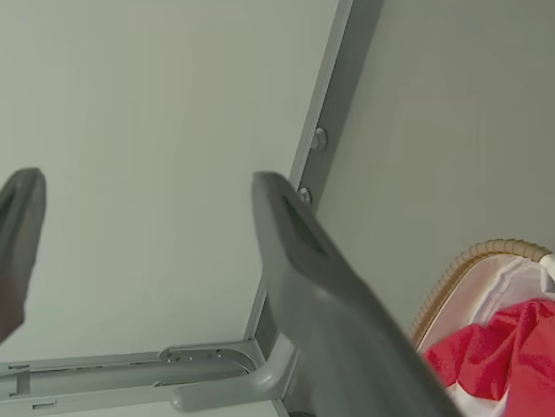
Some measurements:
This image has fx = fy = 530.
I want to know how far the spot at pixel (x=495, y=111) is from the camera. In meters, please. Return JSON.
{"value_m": 0.610}
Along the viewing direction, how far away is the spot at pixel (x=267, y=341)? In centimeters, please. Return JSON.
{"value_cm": 102.6}
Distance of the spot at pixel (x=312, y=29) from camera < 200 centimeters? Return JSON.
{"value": true}
